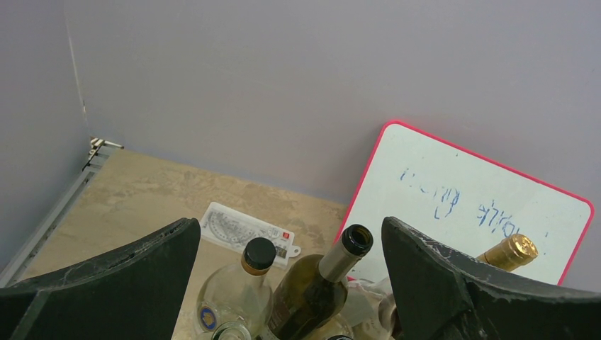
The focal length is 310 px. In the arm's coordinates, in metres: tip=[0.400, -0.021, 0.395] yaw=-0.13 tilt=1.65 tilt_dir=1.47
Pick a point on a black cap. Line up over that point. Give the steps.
Black cap: at (259, 251)
Spot straight below the gripper: (241, 319)
Offset right in the image ≈ 0.006 m
Offset up in the image ≈ 0.060 m
Image right, in the arm's axes = (cos(yaw), sin(yaw)) = (cos(-0.13), sin(-0.13)) = (0.992, -0.130)
Image up, in the arm's axes = (-sin(yaw), cos(yaw)) = (0.130, 0.992)
Move = offset right × image right + offset up × image up = 0.006 × (0.992, -0.130) + 0.060 × (0.130, 0.992) = (0.014, 0.059) m
Goal = tip + move = (0.400, -0.021) + (0.014, 0.059) = (0.414, 0.038) m
Length of the move = √(0.014² + 0.059²) = 0.061 m
Already lined up (within 0.02 m)? 0.061 ≥ 0.02, so no
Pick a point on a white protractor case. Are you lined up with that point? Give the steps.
White protractor case: at (230, 228)
Spot straight below the gripper: (241, 319)
Offset right in the image ≈ -0.013 m
Offset up in the image ≈ 0.252 m
Image right, in the arm's axes = (cos(yaw), sin(yaw)) = (cos(-0.13), sin(-0.13)) = (0.992, -0.130)
Image up, in the arm's axes = (-sin(yaw), cos(yaw)) = (0.130, 0.992)
Move = offset right × image right + offset up × image up = -0.013 × (0.992, -0.130) + 0.252 × (0.130, 0.992) = (0.020, 0.252) m
Goal = tip + move = (0.400, -0.021) + (0.020, 0.252) = (0.420, 0.231) m
Length of the move = √(0.020² + 0.252²) = 0.253 m
Lined up (within 0.02 m)? 0.253 ≥ 0.02, so no
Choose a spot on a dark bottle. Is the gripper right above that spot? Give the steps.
Dark bottle: at (310, 295)
Spot straight below the gripper: (241, 319)
Offset right in the image ≈ 0.075 m
Offset up in the image ≈ 0.055 m
Image right, in the arm's axes = (cos(yaw), sin(yaw)) = (cos(-0.13), sin(-0.13)) = (0.992, -0.130)
Image up, in the arm's axes = (-sin(yaw), cos(yaw)) = (0.130, 0.992)
Move = offset right × image right + offset up × image up = 0.075 × (0.992, -0.130) + 0.055 × (0.130, 0.992) = (0.082, 0.045) m
Goal = tip + move = (0.400, -0.021) + (0.082, 0.045) = (0.482, 0.024) m
Length of the move = √(0.082² + 0.045²) = 0.094 m
Lined up (within 0.02 m)? 0.094 ≥ 0.02, so no
